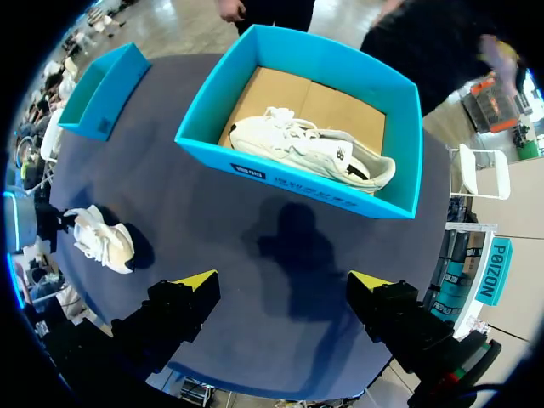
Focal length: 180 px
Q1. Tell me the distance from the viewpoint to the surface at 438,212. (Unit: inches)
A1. around 15.1 inches

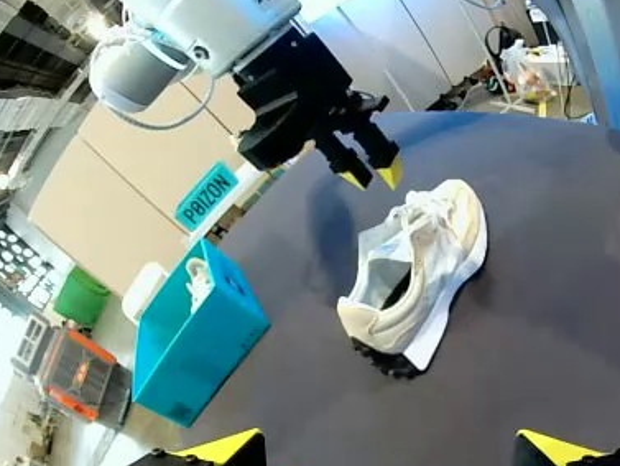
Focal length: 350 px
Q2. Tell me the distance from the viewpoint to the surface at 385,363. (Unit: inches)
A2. around 15.2 inches

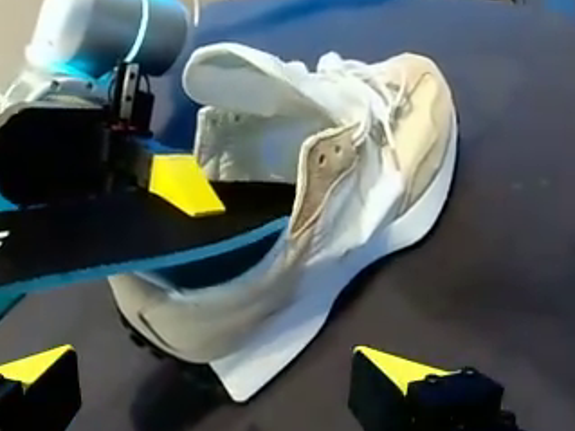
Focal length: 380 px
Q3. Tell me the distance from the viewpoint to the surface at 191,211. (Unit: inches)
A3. around 6.9 inches

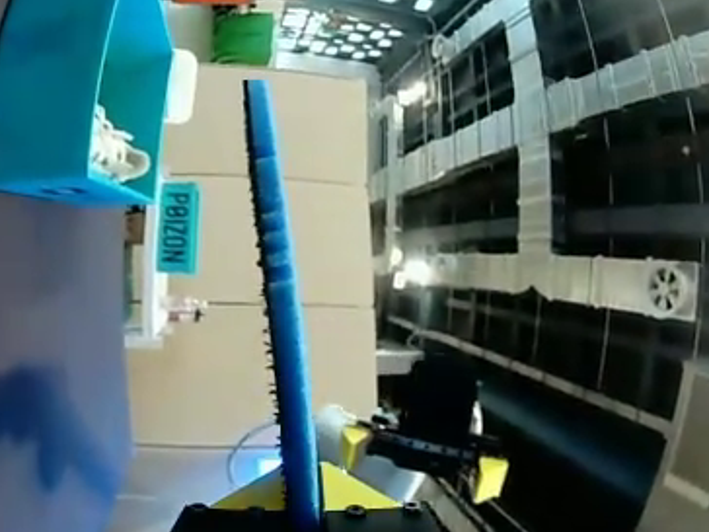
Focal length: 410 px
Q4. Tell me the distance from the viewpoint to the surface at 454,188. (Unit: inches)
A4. around 292.0 inches

